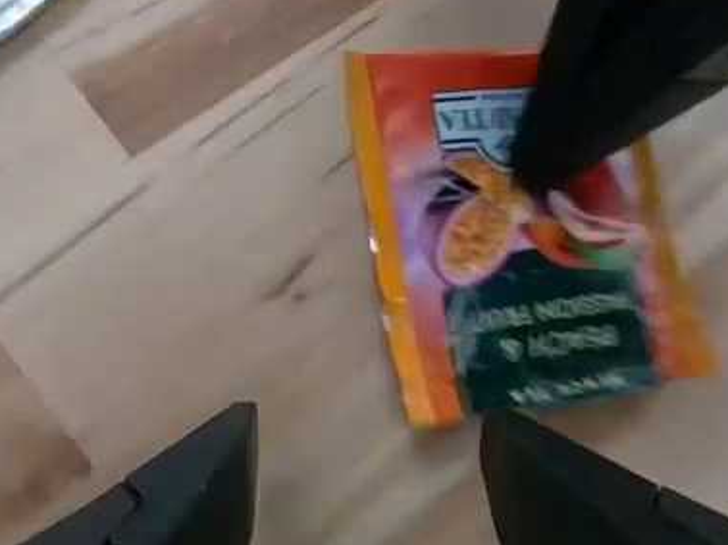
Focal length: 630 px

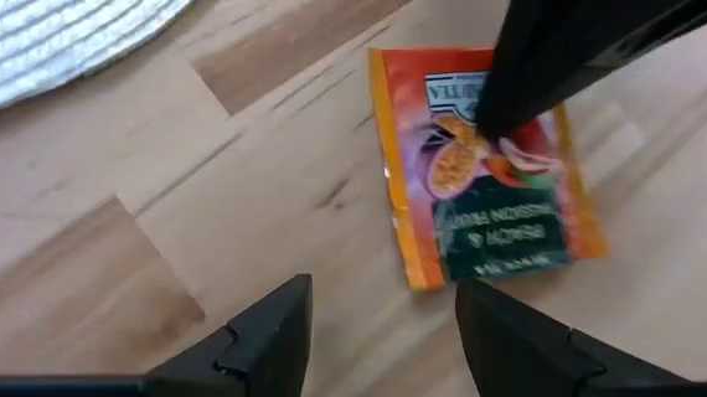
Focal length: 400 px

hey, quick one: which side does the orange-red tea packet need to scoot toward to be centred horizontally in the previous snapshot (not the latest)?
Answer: left
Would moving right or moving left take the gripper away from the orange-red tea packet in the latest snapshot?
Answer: left
